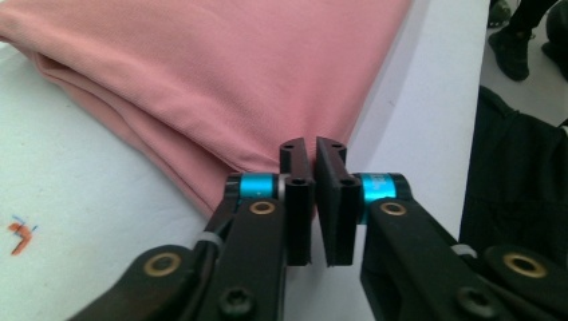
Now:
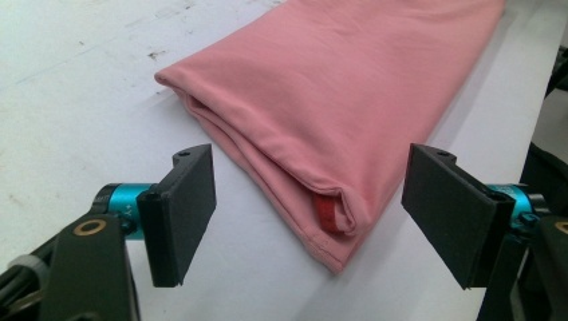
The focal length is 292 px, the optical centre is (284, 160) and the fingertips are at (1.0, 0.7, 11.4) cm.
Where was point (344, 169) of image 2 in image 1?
[279, 134]
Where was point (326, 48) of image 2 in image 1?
out of view
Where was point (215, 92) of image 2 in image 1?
[73, 43]
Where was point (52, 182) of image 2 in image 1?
out of view
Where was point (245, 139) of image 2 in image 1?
[132, 106]
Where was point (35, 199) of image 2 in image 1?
out of view
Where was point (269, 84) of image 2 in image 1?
[161, 25]
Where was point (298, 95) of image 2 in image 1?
[204, 38]
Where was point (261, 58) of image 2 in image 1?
out of view
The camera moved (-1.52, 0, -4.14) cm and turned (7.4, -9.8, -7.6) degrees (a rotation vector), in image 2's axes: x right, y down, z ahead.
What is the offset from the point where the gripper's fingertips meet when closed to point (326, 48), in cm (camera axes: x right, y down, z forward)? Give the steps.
Match in image 1: out of view, so can't triangulate
Depth ≈ 23.2 cm
Right of the camera = (x - centre x) × depth / focal length = (326 - 284) × 23.2 / 292 = 3.3 cm
Down from the camera = (y - centre y) × depth / focal length = (48 - 160) × 23.2 / 292 = -8.9 cm
Offset = (right, down, depth) - fingertips = (3.3, -8.9, 23.2) - (1.0, 0.7, 11.4) = (2.3, -9.6, 11.8) cm
Would closing now pinch that exact spot? no
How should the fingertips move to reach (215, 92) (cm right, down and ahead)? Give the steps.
Match in image 1: (73, 43)
Lens distortion: small
Without the rotation = (73, 43) rotated by (-7.4, 9.8, 7.6) degrees = (160, 73)
Parallax in x = 160 - 215 = -55 px
Pixels from centre = 160 - 284 = -124 px
Depth = (focal length × move right - pixels from centre × move ahead) / parallax = (292 × (-1.52) - (-124) × (-4.14)) / (-55) = (-443.84 - 513.36) / (-55) = -957.2 / (-55) = 17.4 cm
Right of the camera = (x - centre x) × depth / focal length = (215 - 284) × 17.4 / 292 = -4.1 cm
Down from the camera = (y - centre y) × depth / focal length = (92 - 160) × 17.4 / 292 = -4.1 cm
Offset = (right, down, depth) - fingertips = (-4.1, -4.1, 17.4) - (1.0, 0.7, 11.4) = (-5.1, -4.8, 6.0) cm
Would closing now pinch that exact spot? no
